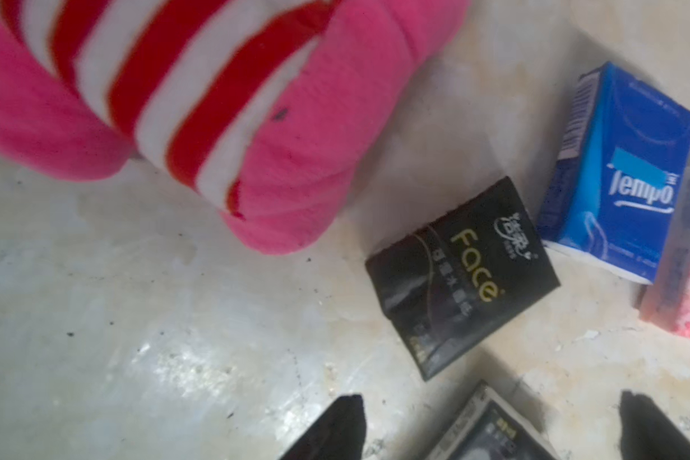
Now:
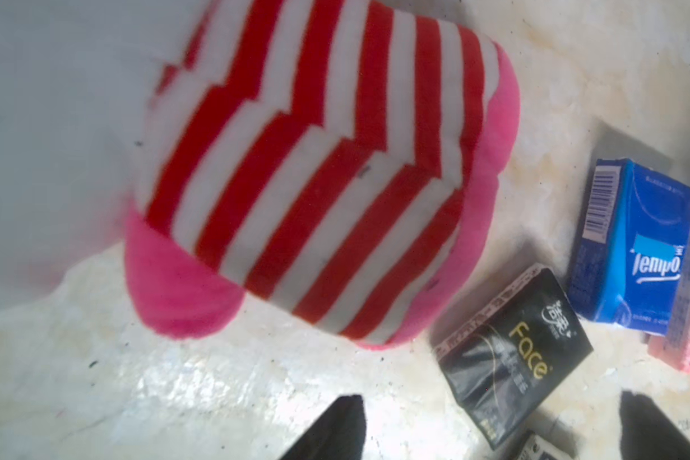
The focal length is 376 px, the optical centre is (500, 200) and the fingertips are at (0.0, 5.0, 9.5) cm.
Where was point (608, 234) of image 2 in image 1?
[581, 145]
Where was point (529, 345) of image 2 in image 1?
[476, 257]
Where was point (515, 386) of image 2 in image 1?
[455, 303]
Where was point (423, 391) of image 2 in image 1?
[356, 307]
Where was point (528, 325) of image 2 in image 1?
[476, 234]
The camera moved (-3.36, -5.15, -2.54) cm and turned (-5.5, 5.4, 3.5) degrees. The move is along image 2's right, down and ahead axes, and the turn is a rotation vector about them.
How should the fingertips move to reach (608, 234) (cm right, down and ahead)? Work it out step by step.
Same point in image 1: (581, 145)
Lens distortion: small
Without the rotation = (581, 145) rotated by (5.5, -5.4, -3.5) degrees = (541, 105)
Parallax in y = 105 - 234 = -129 px
Pixels from centre = 105 - 200 = -95 px
Depth = (focal length * move down - pixels from centre * move ahead) / parallax = (376 * (-5.15) - (-95) * (-2.54)) / (-129) = (-1936.4 - 241.3) / (-129) = -2177.7 / (-129) = 16.9 cm
Right of the camera = (x - centre x) * depth / focal length = (608 - 500) * 16.9 / 376 = 4.9 cm
Down from the camera = (y - centre y) * depth / focal length = (234 - 200) * 16.9 / 376 = 1.5 cm
From the fingertips = (right, down, depth) - fingertips = (4.9, 1.5, 16.9) - (0.0, 5.0, 9.5) = (4.9, -3.5, 7.4) cm
Between the fingers? no
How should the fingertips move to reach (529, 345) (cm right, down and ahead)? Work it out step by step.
Same point in image 1: (476, 257)
Lens distortion: small
Without the rotation = (476, 257) rotated by (5.5, -5.4, -3.5) degrees = (443, 223)
Parallax in y = 223 - 345 = -122 px
Pixels from centre = 223 - 200 = 23 px
Depth = (focal length * move down - pixels from centre * move ahead) / parallax = (376 * (-5.15) - 23 * (-2.54)) / (-122) = (-1936.4 - (-58.42)) / (-122) = -1877.98 / (-122) = 15.4 cm
Right of the camera ~ 1.2 cm
Down from the camera ~ 5.6 cm
From the fingertips = (right, down, depth) - fingertips = (1.2, 5.6, 15.4) - (0.0, 5.0, 9.5) = (1.2, 0.6, 5.9) cm
Between the fingers? no
